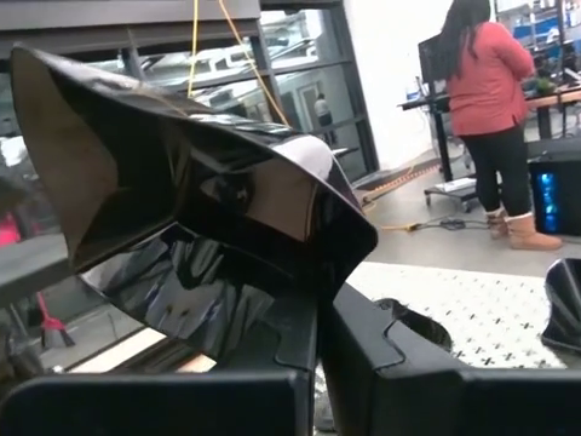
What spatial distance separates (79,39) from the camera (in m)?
2.924

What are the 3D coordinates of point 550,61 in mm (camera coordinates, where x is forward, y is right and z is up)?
(2761, 1813, 1097)

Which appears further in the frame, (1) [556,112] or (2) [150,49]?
(2) [150,49]

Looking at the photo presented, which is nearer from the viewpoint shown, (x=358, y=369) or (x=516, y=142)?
(x=358, y=369)

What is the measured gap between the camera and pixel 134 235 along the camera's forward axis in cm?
11.6

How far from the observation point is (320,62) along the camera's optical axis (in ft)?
15.243

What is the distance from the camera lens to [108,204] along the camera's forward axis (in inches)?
4.36

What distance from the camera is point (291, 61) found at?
4.429 m

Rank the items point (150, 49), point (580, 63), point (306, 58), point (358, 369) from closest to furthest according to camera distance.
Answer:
point (358, 369) → point (580, 63) → point (150, 49) → point (306, 58)

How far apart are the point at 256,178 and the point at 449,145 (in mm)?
3797

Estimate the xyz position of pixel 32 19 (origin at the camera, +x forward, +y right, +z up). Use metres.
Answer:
(2.680, -1.823, 1.395)

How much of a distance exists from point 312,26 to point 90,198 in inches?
196.36

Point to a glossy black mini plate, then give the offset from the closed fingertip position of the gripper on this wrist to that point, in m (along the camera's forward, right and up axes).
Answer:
[201, 218], offset (0.001, -0.033, 0.018)

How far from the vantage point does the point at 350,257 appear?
94 mm

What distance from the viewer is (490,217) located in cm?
261.2

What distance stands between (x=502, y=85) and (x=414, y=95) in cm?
150.8

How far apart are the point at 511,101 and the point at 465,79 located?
281mm

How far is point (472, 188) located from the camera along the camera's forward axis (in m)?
3.227
